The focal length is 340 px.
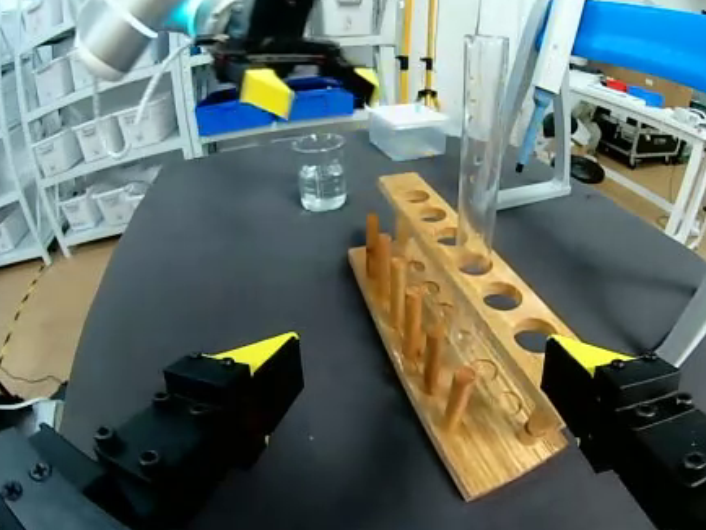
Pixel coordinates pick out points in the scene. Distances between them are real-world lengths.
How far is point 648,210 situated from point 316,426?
8.497 feet

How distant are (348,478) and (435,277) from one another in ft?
0.577

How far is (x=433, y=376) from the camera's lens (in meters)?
0.189

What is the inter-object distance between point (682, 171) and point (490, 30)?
99.83 inches

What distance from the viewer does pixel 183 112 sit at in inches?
59.74

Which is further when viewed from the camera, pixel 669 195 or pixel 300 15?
pixel 669 195

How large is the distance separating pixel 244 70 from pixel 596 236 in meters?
0.401

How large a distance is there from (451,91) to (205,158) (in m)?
2.233

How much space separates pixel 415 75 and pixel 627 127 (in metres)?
1.980

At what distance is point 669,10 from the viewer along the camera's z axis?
12.2 centimetres

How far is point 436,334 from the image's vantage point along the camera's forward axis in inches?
6.62

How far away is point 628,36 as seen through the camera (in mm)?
168

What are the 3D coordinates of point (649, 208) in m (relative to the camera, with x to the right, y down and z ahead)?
(2.065, -0.334, 1.726)

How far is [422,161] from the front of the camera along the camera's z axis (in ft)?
1.756

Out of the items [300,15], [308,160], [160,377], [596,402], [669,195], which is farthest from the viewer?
[669,195]

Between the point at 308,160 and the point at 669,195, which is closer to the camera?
the point at 308,160

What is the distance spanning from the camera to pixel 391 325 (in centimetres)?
25.2

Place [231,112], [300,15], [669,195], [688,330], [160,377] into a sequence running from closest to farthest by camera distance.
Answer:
[688,330] → [160,377] → [300,15] → [231,112] → [669,195]

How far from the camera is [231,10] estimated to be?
0.268 m

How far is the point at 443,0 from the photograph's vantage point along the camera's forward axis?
1.844 m

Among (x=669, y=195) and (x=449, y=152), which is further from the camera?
(x=669, y=195)

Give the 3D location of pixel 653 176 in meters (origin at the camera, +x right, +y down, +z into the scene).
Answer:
(2.687, -0.734, 2.150)

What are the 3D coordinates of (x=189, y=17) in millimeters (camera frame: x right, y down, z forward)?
(-206, -263, 283)
